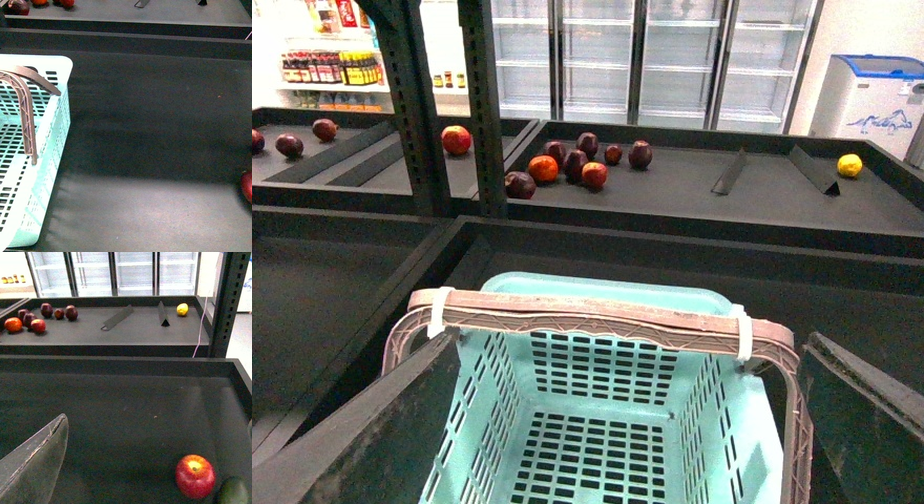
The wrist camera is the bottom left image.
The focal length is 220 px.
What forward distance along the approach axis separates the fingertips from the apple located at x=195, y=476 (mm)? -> 197 millimetres ahead.
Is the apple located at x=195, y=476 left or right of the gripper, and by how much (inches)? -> Approximately 3.9 inches to the right.
